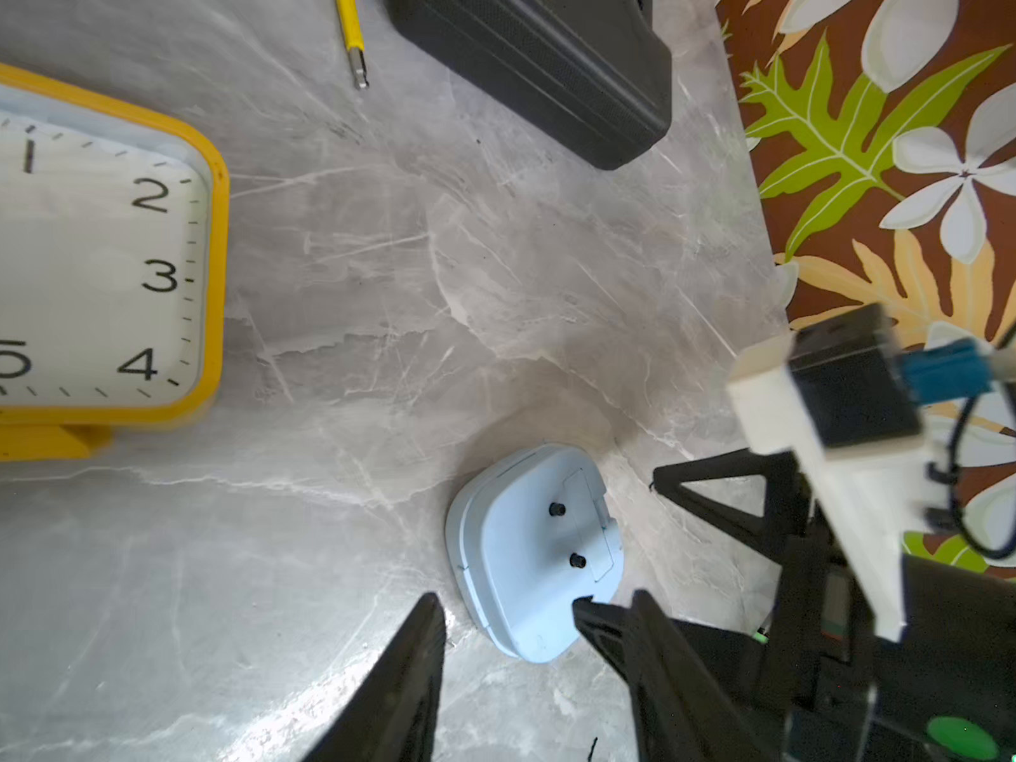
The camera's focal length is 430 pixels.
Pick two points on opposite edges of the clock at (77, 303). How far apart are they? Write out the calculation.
Real size ≈ 10.5 cm
Opposite edges: (77, 88), (77, 456)
Size in the image = 456 − 88 = 368 px
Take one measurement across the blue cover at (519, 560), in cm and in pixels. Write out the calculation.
Real size ≈ 9.6 cm
Opposite edges: (457, 582), (618, 527)
Size in the image = √((618 − 457)² + (582 − 527)²) = 170 px
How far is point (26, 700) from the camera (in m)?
0.136
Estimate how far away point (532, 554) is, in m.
0.214
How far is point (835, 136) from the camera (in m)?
0.512
